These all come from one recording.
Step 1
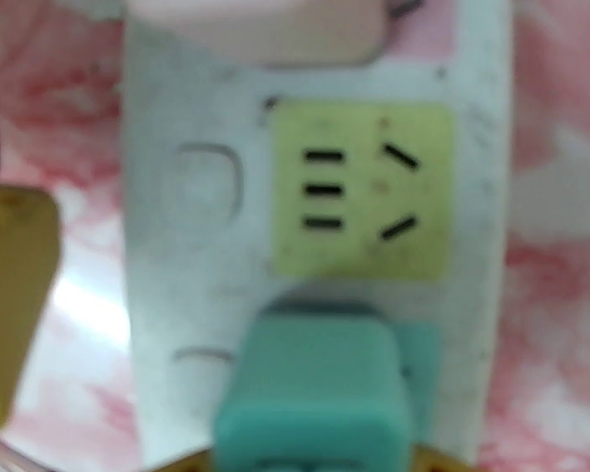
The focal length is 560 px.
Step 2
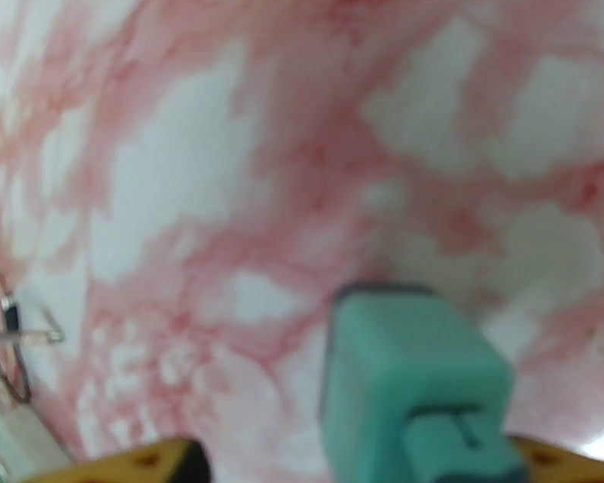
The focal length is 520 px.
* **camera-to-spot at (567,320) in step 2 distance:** 10.8 cm.
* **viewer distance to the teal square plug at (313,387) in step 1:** 7.1 cm.
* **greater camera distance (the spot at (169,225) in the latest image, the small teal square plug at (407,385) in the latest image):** The spot at (169,225) in the latest image.
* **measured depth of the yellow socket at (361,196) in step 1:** 10.3 cm.
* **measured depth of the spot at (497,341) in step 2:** 11.9 cm.
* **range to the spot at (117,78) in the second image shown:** 17.2 cm.
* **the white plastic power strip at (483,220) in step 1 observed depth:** 10.1 cm.
